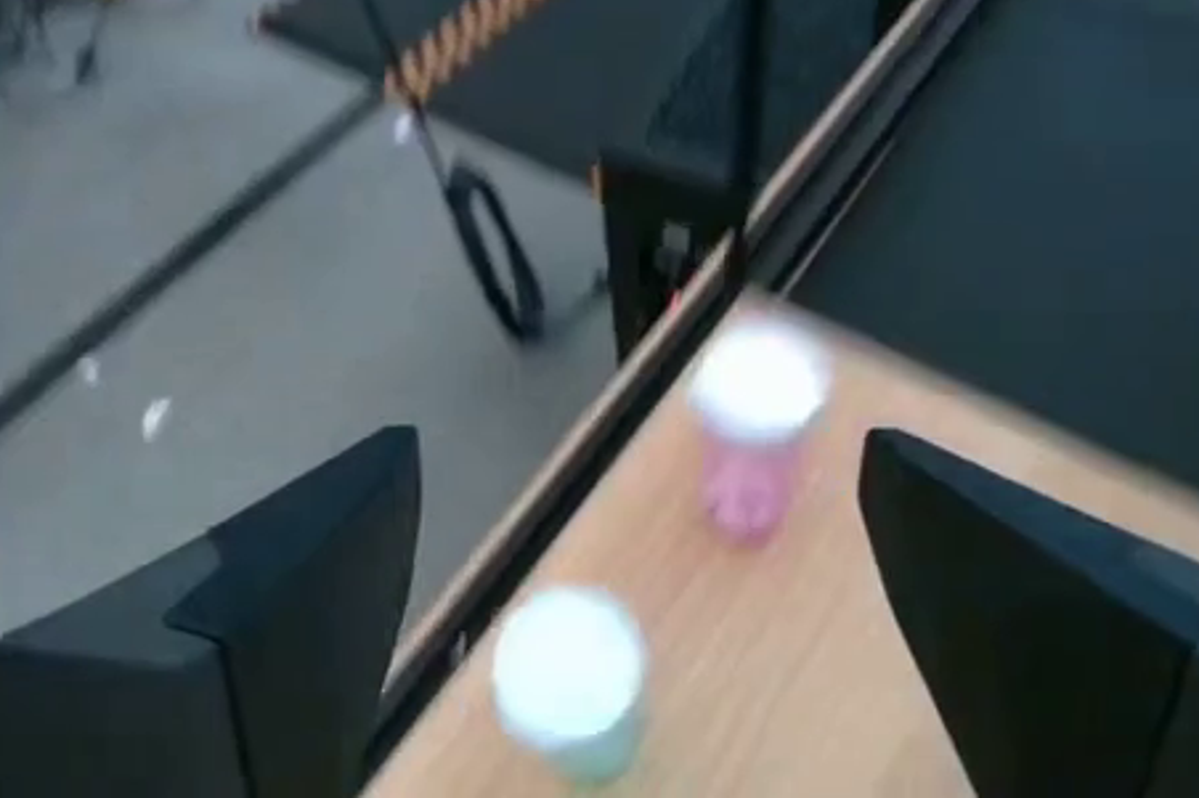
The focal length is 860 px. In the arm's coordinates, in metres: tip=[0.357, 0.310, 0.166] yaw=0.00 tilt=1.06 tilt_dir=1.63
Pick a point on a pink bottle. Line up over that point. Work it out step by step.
Pink bottle: pixel (752, 433)
Where the gripper would land: (656, 729)
Offset right in the picture ≈ 0.022 m
Offset up in the picture ≈ 0.038 m
Picture right, in the arm's axes = (cos(yaw), sin(yaw)) = (cos(0.00), sin(0.00)) = (1.000, 0.000)
Picture up, in the arm's axes = (-sin(yaw), cos(yaw)) = (0.000, 1.000)
Move = offset right · picture right + offset up · picture up = 0.022 · (1.000, 0.000) + 0.038 · (0.000, 1.000) = (0.022, 0.038) m
New position = tip + move = (0.357, 0.310) + (0.022, 0.038) = (0.379, 0.348) m
Length of the move = √(0.022² + 0.038²) = 0.044 m
Already lined up (within 0.02 m)? 0.044 ≥ 0.02, so no
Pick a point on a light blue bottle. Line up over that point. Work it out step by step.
Light blue bottle: pixel (568, 672)
Where the gripper would land: (656, 729)
Offset right in the picture ≈ -0.014 m
Offset up in the picture ≈ -0.006 m (measured in the arm's xy plane; from this camera angle, the point appears above the landing spot)
Picture right, in the arm's axes = (cos(yaw), sin(yaw)) = (cos(0.00), sin(0.00)) = (1.000, 0.000)
Picture up, in the arm's axes = (-sin(yaw), cos(yaw)) = (0.000, 1.000)
Move = offset right · picture right + offset up · picture up = -0.014 · (1.000, 0.000) + (-0.006) · (0.000, 1.000) = (-0.014, -0.006) m
New position = tip + move = (0.357, 0.310) + (-0.014, -0.006) = (0.343, 0.304) m
Length of the move = √((-0.014)² + (-0.006)²) = 0.015 m
Already lined up (within 0.02 m)? 0.015 < 0.02, so yes
